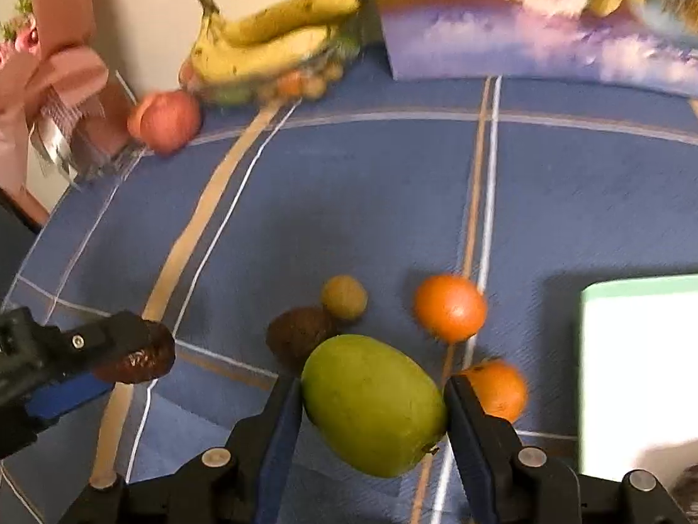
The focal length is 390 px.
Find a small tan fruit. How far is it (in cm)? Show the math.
Location: (345, 296)
Edge pixels: (327, 280), (362, 315)
Span in the image = √((362 − 327)² + (315 − 280)²) = 49 px
Physical span ≈ 2.8 cm
Distance from the camera = focal length × physical span ÷ span in the image = 390 × 2.8 ÷ 49 = 22.3 cm
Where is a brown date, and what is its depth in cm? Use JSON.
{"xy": [299, 334], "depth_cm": 19.6}
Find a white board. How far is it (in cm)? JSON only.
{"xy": [685, 356], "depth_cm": 14.8}
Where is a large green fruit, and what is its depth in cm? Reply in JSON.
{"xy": [374, 404], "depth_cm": 9.8}
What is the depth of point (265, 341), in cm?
22.8
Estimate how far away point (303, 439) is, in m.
0.191
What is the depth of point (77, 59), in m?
0.279
